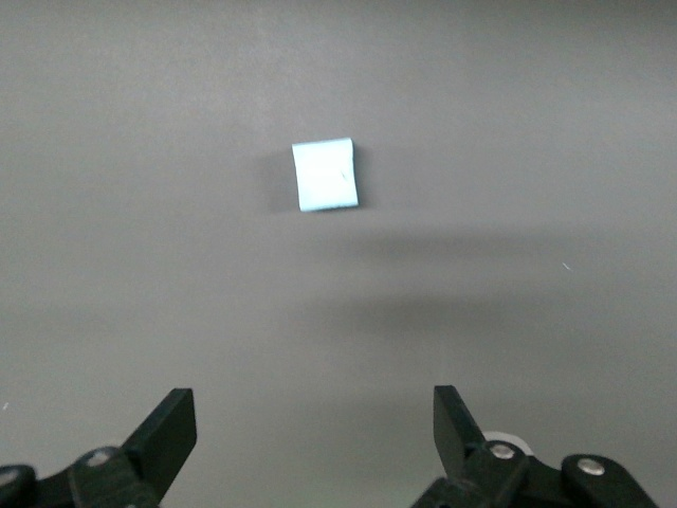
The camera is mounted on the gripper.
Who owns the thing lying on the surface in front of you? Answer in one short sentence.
I can't tell from the photo who owns it.
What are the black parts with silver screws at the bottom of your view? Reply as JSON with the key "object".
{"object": "gripper fingers"}
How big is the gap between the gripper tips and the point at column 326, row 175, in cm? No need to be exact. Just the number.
28
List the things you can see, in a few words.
a small pale square item, a plain grey surface, two black gripper fingers
